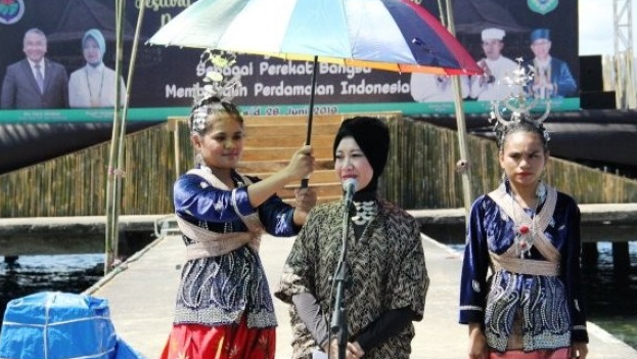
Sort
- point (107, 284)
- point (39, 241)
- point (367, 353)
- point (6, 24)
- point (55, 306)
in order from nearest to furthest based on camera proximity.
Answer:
1. point (367, 353)
2. point (55, 306)
3. point (107, 284)
4. point (39, 241)
5. point (6, 24)

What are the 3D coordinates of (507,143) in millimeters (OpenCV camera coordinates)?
(638, -121, 4589)

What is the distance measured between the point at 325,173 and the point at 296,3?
1118 cm

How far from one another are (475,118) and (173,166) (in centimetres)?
442

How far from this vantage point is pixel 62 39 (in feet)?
61.4

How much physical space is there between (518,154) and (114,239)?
7.76 meters

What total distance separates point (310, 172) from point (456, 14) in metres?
15.0

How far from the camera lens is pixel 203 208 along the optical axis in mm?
4394

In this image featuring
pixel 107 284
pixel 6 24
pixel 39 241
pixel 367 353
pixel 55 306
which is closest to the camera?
pixel 367 353

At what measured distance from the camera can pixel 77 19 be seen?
61.2 ft

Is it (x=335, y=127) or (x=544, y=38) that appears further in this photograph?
(x=544, y=38)

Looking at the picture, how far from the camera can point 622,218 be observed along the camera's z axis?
14.5 metres

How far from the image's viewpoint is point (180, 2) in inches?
738

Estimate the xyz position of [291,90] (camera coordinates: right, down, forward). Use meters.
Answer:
(-0.36, -1.22, 18.66)

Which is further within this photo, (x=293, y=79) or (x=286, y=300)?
(x=293, y=79)

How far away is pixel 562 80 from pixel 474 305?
15.0 metres

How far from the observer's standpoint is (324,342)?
4183 millimetres

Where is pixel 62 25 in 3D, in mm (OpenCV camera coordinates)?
(-3496, -2112, 18654)

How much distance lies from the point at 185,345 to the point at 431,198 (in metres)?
11.8

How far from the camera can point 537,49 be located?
1924 centimetres

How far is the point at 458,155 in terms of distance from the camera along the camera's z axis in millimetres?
15902

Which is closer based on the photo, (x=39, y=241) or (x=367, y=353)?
(x=367, y=353)

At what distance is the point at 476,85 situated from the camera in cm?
1895
